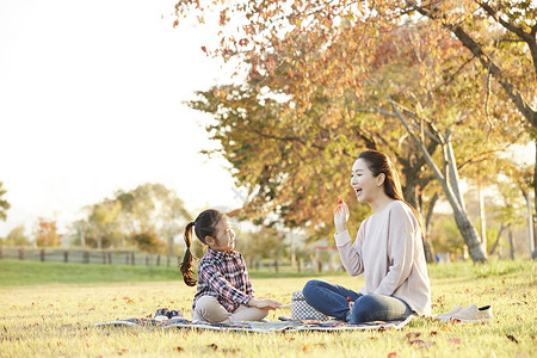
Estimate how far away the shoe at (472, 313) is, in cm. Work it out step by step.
Edges: (453, 313), (492, 315)
Actual span parallel to the image plane ≈ 32.7 cm
Span in pixels = √((492 − 453)² + (315 − 313)²) = 39 px
Focal length ≈ 600 px
Depth = focal length × actual span / span in pixels = 600 × 32.7 / 39 = 503.1 cm
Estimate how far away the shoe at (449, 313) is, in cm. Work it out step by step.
Edges: (436, 319), (463, 306)
Actual span parallel to the image plane ≈ 25.3 cm
Span in pixels = √((463 − 436)² + (319 − 306)²) = 30 px
Depth = focal length × actual span / span in pixels = 600 × 25.3 / 30 = 506.0 cm
